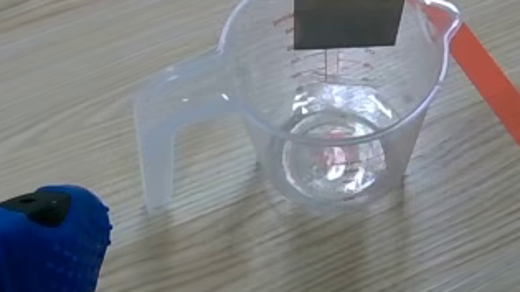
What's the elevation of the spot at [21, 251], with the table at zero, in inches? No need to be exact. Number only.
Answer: 8
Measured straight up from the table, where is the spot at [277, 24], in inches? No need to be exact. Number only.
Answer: 3
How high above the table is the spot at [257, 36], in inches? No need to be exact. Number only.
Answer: 3
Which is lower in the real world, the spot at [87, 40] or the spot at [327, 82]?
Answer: spot at [87, 40]
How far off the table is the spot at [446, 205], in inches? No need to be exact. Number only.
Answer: 0
